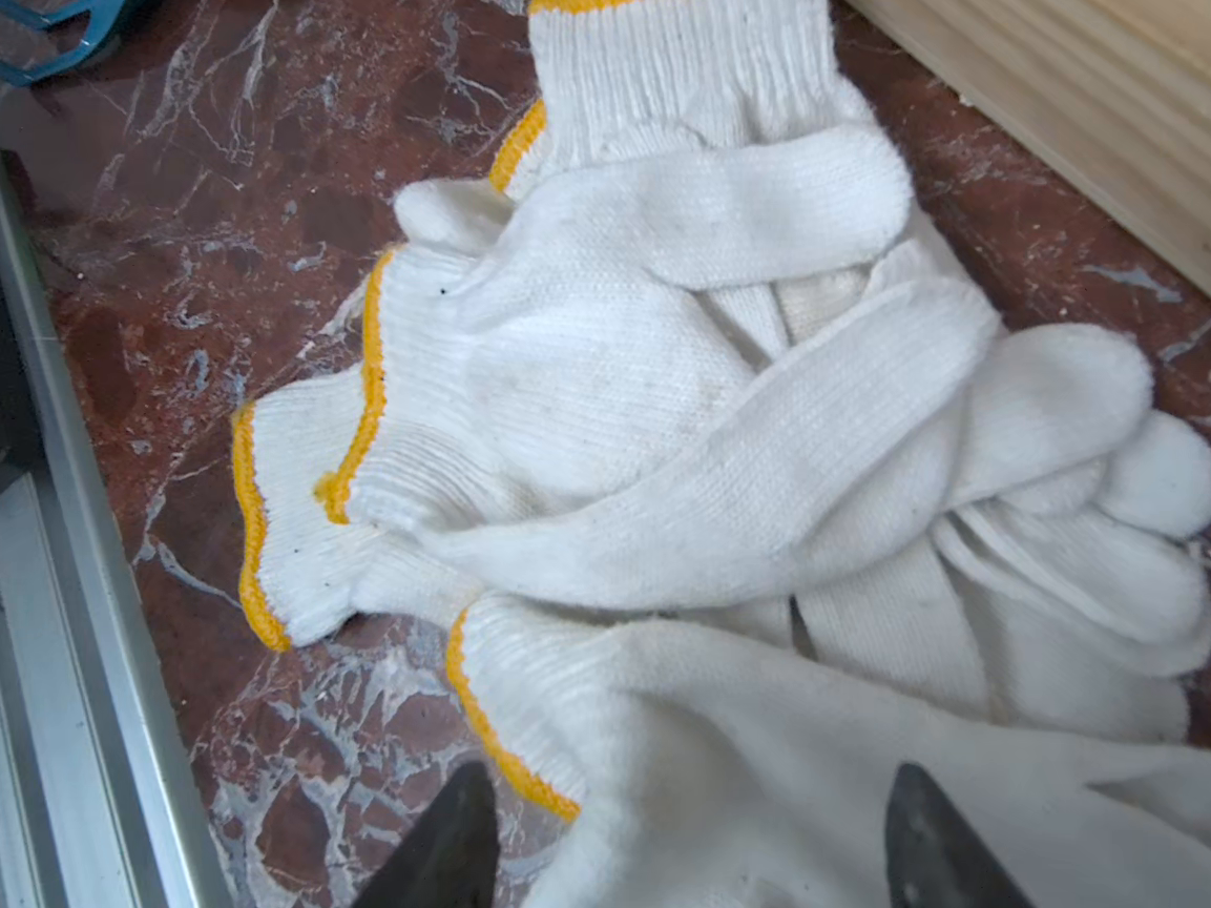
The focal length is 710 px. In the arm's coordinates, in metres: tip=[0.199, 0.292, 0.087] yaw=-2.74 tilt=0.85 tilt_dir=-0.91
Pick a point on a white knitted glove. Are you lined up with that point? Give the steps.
White knitted glove: pixel (716, 759)
Going straight down, the gripper lands at: (745, 759)
Gap right in the picture ≈ -0.005 m
Gap up in the picture ≈ 0.000 m
Picture right, in the arm's axes = (cos(yaw), sin(yaw)) = (cos(-2.74), sin(-2.74)) = (-0.920, -0.391)
Picture up, in the arm's axes = (-sin(yaw), cos(yaw)) = (0.391, -0.920)
Move = gap right × picture right + gap up × picture up = -0.005 × (-0.920, -0.391) + 0.000 × (0.391, -0.920) = (0.005, 0.002) m
New position = tip + move = (0.199, 0.292) + (0.005, 0.002) = (0.204, 0.294) m
Length of the move = √(0.005² + 0.002²) = 0.005 m
Lined up (within 0.02 m)? 0.005 < 0.02, so yes
